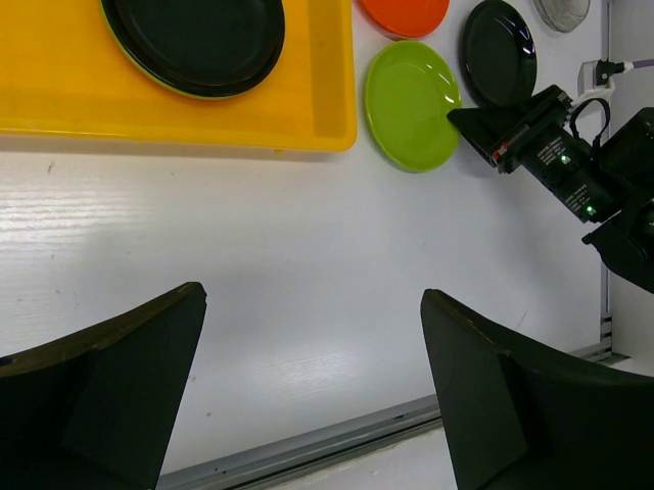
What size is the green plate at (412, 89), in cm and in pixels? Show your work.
Real span ≈ 15.1 cm
Opposite edges: (413, 41), (413, 170)
Span in pixels = 170 - 41 = 129 px
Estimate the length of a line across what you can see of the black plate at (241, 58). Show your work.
Real span ≈ 13.3 cm
Opposite edges: (125, 49), (281, 49)
Span in pixels = 281 - 125 = 156 px
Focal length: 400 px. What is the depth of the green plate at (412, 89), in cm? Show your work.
Distance from the camera = focal length * real span / span in pixels = 400 * 15.1 / 129 = 46.8 cm
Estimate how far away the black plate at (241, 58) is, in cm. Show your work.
Distance from the camera = focal length * real span / span in pixels = 400 * 13.3 / 156 = 34.1 cm
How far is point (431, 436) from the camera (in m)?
0.51
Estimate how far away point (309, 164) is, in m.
0.42
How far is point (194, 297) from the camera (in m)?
0.14
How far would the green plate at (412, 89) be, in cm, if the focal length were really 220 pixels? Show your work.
Distance from the camera = focal length * real span / span in pixels = 220 * 15.1 / 129 = 25.8 cm
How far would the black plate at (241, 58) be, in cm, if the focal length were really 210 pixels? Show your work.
Distance from the camera = focal length * real span / span in pixels = 210 * 13.3 / 156 = 17.9 cm
